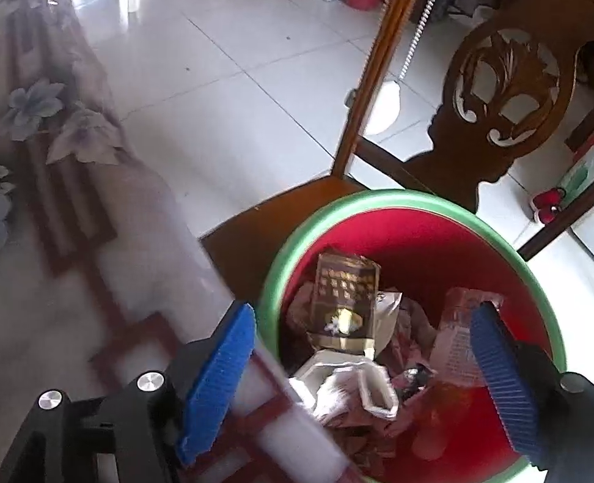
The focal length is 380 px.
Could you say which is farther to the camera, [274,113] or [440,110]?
[274,113]

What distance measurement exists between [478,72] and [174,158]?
3.142 feet

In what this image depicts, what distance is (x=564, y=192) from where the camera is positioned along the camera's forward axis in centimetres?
119.0

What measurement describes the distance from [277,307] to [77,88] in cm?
20.5

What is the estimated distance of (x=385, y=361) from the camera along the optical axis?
1.074 ft

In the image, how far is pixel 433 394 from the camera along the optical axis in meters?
0.327

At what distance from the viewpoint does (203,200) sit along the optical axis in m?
1.065

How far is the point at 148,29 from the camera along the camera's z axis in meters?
1.495

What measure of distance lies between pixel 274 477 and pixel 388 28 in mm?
491

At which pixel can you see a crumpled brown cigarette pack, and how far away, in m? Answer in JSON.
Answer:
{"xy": [344, 303], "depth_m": 0.284}

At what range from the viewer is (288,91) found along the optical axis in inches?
53.18

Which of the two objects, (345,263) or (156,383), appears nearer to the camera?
(156,383)

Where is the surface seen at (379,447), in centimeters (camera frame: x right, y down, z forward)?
(7.0, 19.7, 31.3)

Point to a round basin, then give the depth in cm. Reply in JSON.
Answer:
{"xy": [277, 285], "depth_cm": 24.0}

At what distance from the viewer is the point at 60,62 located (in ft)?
0.748

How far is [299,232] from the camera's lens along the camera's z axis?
261 mm

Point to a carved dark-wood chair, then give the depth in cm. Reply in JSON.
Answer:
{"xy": [516, 89], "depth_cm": 37.3}

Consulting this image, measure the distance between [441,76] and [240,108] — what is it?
0.963 meters

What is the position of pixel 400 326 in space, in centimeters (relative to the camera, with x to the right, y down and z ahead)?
(10.2, 8.7, 36.4)

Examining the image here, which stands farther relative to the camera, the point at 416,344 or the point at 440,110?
the point at 440,110
